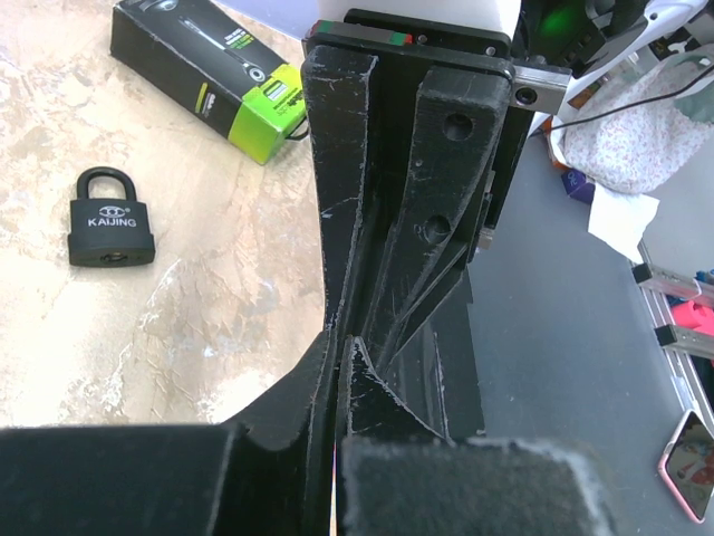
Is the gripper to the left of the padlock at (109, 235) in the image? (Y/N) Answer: N
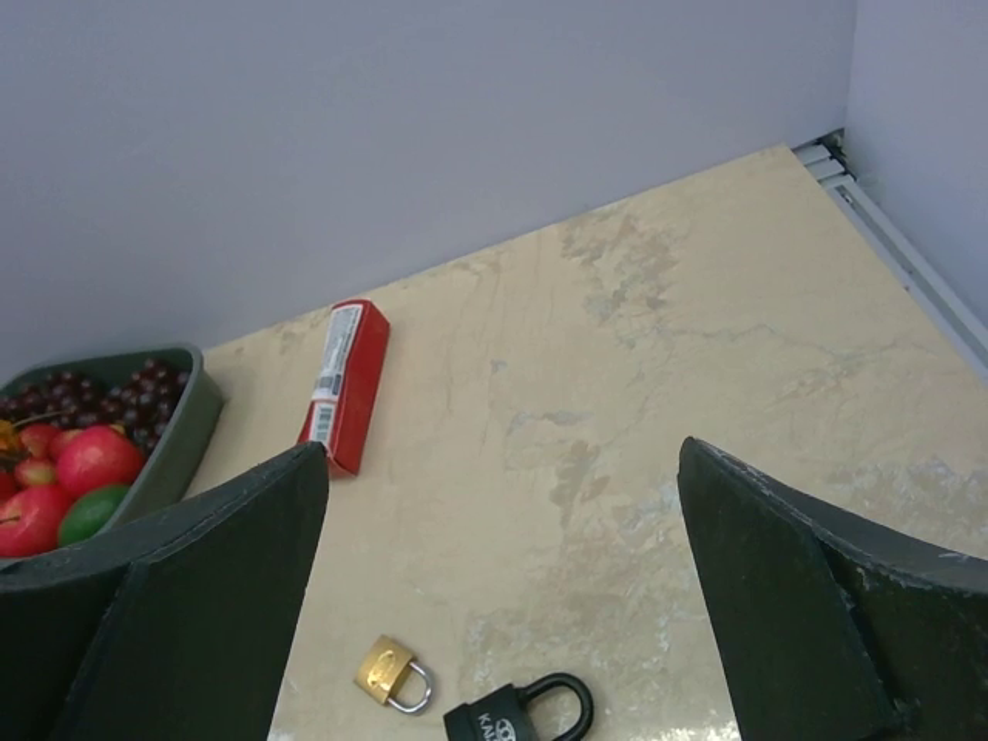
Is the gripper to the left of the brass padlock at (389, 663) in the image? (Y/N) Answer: N
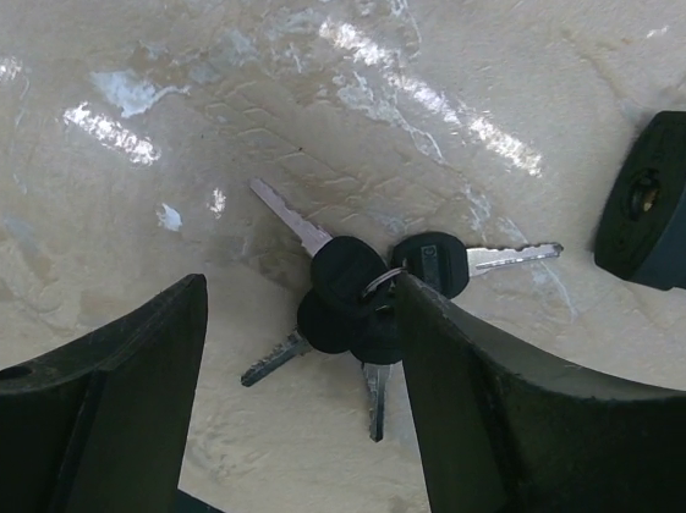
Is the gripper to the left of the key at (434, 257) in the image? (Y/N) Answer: Y
